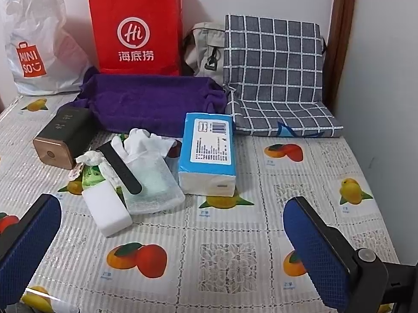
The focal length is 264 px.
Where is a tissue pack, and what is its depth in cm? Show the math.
Position in the image: (207, 151)
Edge pixels: (180, 154), (234, 154)
Size in the image = 234 − 180 = 54 px
Actual size ≈ 8.9 cm
Depth = focal length × actual size ÷ size in the image = 264 × 8.9 ÷ 54 = 43.5 cm
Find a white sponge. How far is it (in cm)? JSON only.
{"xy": [110, 211], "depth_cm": 36.1}
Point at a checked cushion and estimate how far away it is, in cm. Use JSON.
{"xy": [274, 62], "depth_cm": 60.7}
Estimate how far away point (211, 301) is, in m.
0.274
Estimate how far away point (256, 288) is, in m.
0.283
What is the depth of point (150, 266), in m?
0.320
